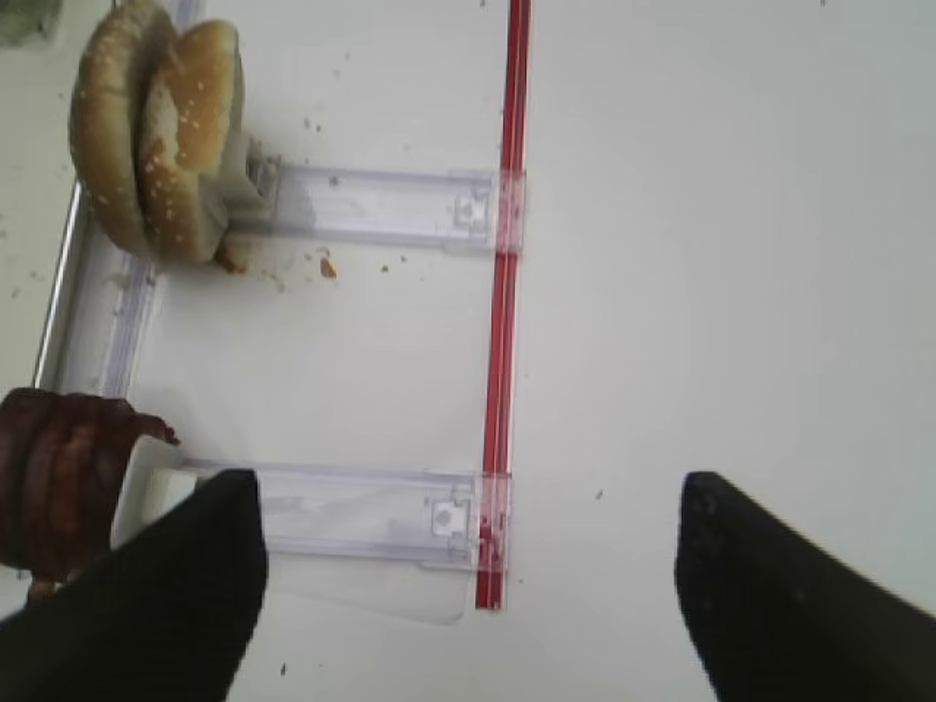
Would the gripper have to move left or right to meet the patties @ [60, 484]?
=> Left.
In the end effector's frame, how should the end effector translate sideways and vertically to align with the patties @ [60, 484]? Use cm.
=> 13.3 cm to the left / 5.9 cm down.
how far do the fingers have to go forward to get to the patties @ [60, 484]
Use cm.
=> 10.1 cm.
